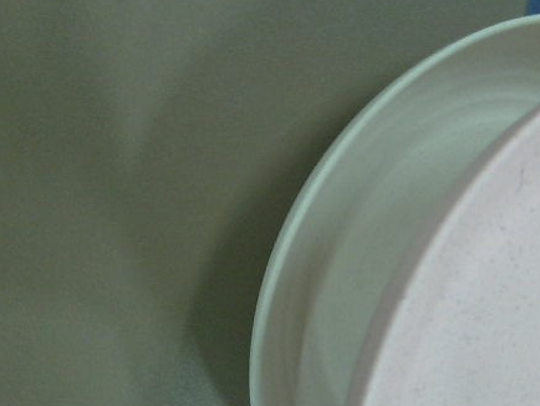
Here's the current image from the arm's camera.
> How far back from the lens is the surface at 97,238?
About 18.1 cm
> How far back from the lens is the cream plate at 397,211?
About 20.2 cm
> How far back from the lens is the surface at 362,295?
About 20.7 cm
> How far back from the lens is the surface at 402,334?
About 15.9 cm
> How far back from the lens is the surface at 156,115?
About 17.7 cm
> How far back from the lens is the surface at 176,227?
About 18.9 cm
